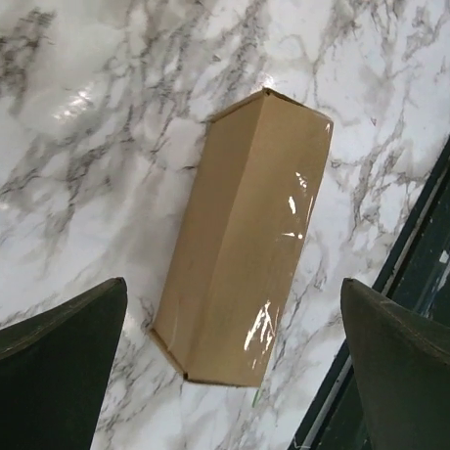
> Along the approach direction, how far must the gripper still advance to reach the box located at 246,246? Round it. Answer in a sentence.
The fingertips would draw level with the box located at 246,246 after a forward move of 6 centimeters.
